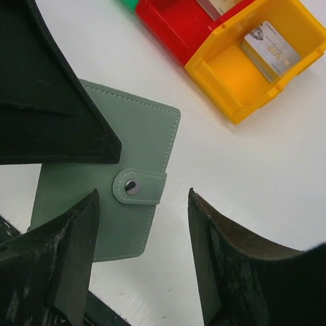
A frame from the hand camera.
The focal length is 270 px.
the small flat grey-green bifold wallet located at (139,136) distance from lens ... 6.3 inches
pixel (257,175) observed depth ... 16.5 inches
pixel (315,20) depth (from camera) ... 15.3 inches
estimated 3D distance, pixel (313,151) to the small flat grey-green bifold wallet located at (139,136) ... 15.0 inches
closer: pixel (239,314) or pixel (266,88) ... pixel (239,314)
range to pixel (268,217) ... 16.1 inches
